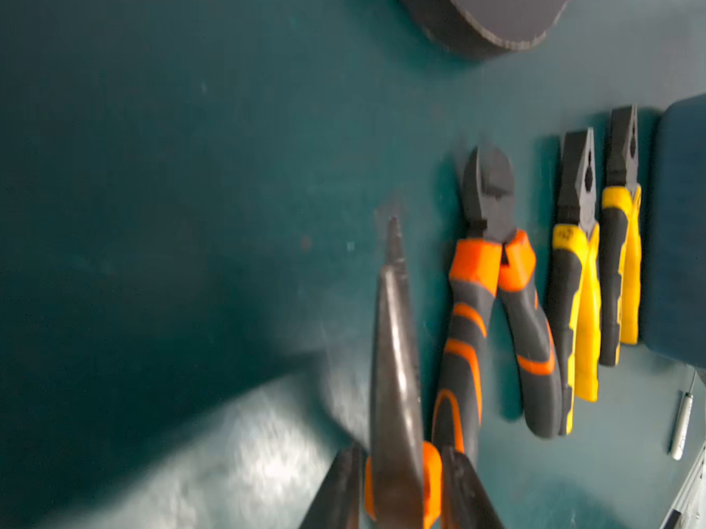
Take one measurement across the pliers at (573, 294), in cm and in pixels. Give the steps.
Actual size ~ 15.6 cm
Endpoints: (573, 132), (573, 406)
Size in the image = 406 - 132 = 274 px
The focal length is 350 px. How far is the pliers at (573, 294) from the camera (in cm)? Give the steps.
Depth = focal length * actual size / size in the image = 350 * 15.6 / 274 = 19.9 cm
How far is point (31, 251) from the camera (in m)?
0.073
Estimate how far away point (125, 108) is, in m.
0.080
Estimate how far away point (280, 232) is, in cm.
10.6
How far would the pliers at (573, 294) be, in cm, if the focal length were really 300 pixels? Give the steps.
Depth = focal length * actual size / size in the image = 300 * 15.6 / 274 = 17.1 cm
